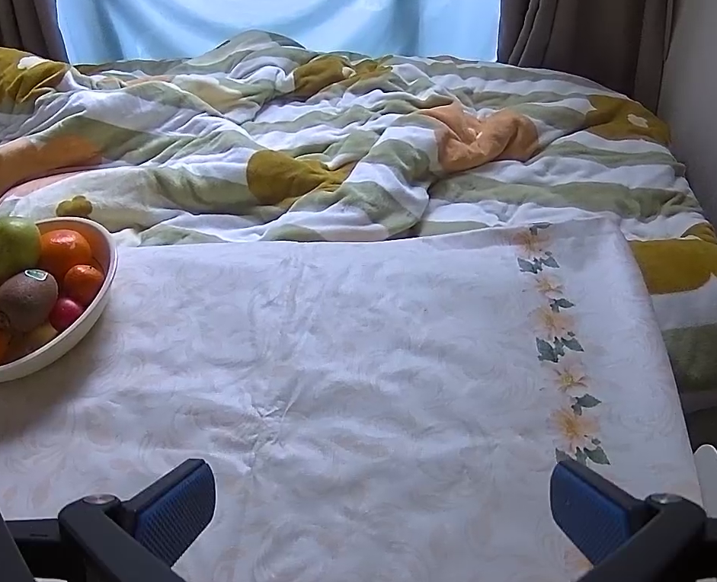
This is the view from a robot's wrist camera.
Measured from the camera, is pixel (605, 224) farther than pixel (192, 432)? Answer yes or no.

Yes.

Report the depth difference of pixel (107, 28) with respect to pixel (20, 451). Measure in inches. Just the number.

45.0

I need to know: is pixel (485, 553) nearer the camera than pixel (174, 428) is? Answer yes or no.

Yes.

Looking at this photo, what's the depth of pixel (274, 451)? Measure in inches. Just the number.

13.6

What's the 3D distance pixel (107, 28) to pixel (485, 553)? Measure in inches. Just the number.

68.8

